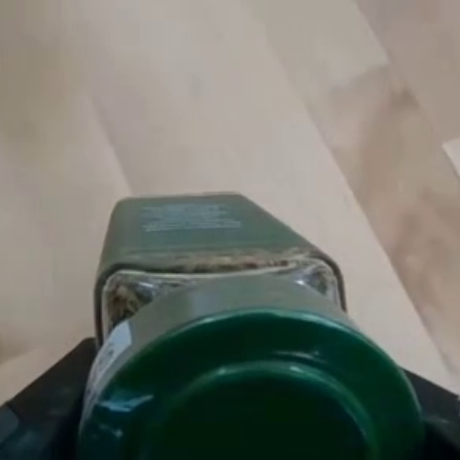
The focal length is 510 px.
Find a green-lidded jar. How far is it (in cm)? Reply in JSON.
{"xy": [250, 440], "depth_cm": 6.3}
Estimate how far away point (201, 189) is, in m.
0.242
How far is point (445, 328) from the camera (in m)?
0.225
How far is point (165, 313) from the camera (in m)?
0.068
